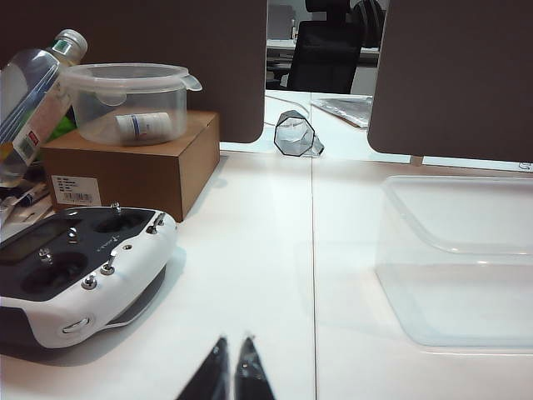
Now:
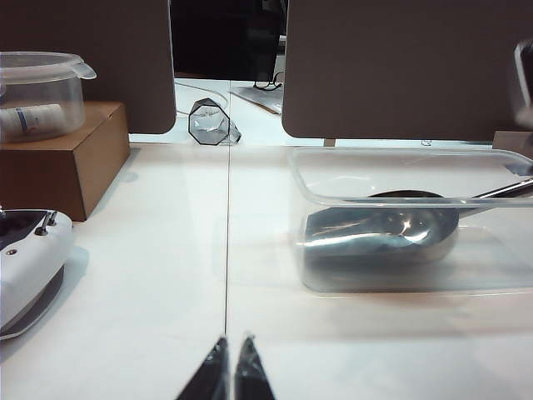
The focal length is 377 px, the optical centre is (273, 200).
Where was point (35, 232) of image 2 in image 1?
[146, 231]
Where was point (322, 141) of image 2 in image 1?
[409, 157]
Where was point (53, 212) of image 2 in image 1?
[161, 213]
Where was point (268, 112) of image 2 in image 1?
[350, 125]
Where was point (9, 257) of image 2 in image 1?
[125, 251]
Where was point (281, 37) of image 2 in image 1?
[364, 50]
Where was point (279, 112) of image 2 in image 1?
[361, 126]
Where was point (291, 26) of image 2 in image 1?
[386, 39]
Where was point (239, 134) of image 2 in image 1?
[322, 146]
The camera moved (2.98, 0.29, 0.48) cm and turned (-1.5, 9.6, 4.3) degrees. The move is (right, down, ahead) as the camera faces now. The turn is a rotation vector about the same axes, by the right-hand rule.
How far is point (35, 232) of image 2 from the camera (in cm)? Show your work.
In image 1: (146, 231)
Lens distortion: small
Without the rotation = (146, 231) rotated by (1.5, -9.6, -4.3) degrees = (74, 236)
Shift in x = 74 − 35 = 39 px
Pixels from centre = 74 − 273 = -199 px
Depth = (focal length × move right − pixels from centre × move ahead) ÷ shift = (377 × 2.98 − (-199) × 0.48) ÷ 39 = (1123.46 − (-95.52)) ÷ 39 = 1218.98 ÷ 39 = 31.3 cm
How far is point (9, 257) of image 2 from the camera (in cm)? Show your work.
In image 1: (125, 251)
Lens distortion: small
Without the rotation = (125, 251) rotated by (1.5, -9.6, -4.3) degrees = (51, 259)
Shift in x = 51 − 9 = 42 px
Pixels from centre = 51 − 273 = -222 px
Depth = (focal length × move right − pixels from centre × move ahead) ÷ shift = (377 × 2.98 − (-222) × 0.48) ÷ 42 = (1123.46 − (-106.56)) ÷ 42 = 1230.02 ÷ 42 = 29.3 cm
